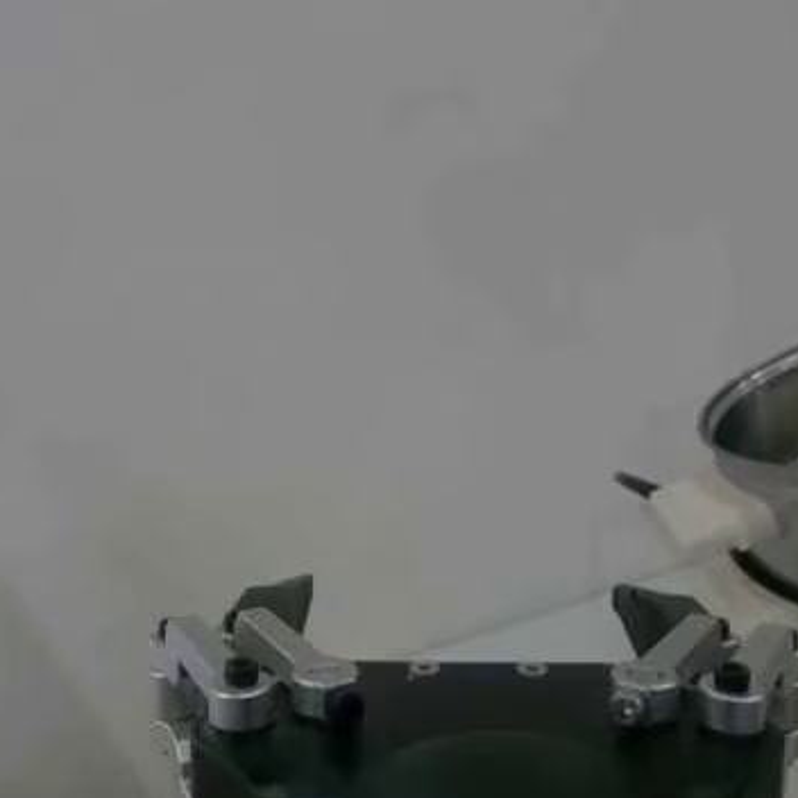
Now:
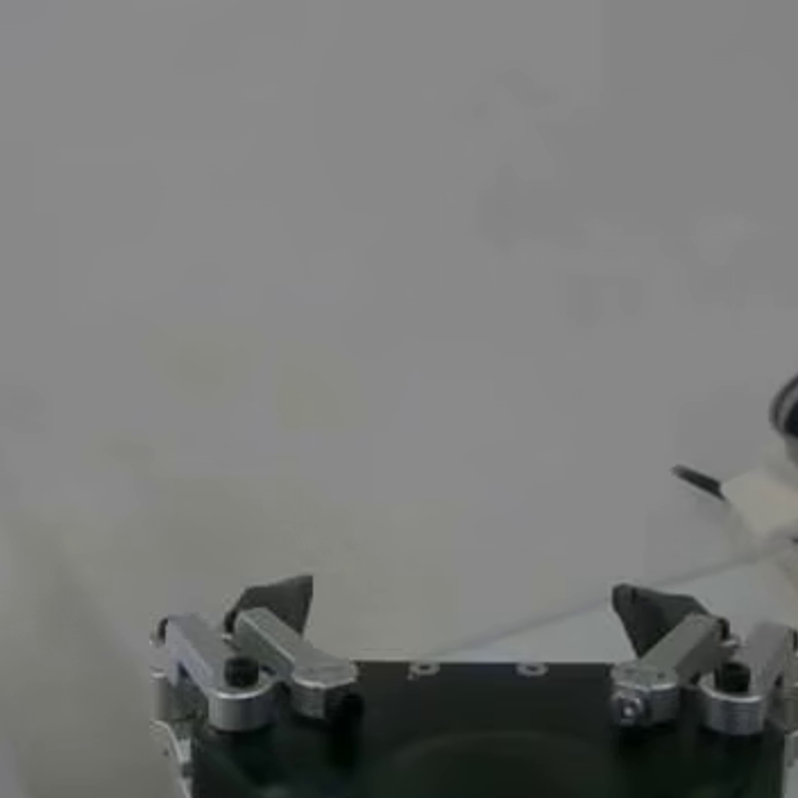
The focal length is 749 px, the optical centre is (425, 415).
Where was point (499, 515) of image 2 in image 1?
[442, 523]
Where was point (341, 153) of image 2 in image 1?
[277, 157]
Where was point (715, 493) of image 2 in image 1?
[647, 500]
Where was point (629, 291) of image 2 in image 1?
[568, 298]
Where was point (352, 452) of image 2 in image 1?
[292, 461]
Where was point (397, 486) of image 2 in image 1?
[338, 495]
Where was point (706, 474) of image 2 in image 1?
[647, 480]
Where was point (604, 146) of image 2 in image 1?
[542, 153]
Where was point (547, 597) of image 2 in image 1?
[490, 605]
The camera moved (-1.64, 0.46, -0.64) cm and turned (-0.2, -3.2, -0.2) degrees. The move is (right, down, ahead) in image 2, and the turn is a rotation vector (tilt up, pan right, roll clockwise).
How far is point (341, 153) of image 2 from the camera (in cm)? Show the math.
Same point in image 1: (277, 157)
Lens distortion: small
Without the rotation = (277, 157) rotated by (0.2, 3.2, 0.2) degrees = (321, 156)
Shift in x = 321 - 341 = -20 px
Pixels from centre = 321 - 425 = -104 px
Depth = (focal length * move right - pixels from centre * move ahead) / shift = (749 * (-1.64) - (-104) * (-0.64)) / (-20) = (-1228.36 - 66.56) / (-20) = -1294.92 / (-20) = 64.7 cm
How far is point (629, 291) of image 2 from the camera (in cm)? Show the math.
Same point in image 1: (568, 298)
Lens distortion: small
Without the rotation = (568, 298) rotated by (0.2, 3.2, 0.2) degrees = (612, 294)
Shift in x = 612 - 629 = -17 px
Pixels from centre = 612 - 425 = 187 px
Depth = (focal length * move right - pixels from centre * move ahead) / shift = (749 * (-1.64) - 187 * (-0.64)) / (-17) = (-1228.36 - (-119.68)) / (-17) = -1108.68 / (-17) = 65.2 cm
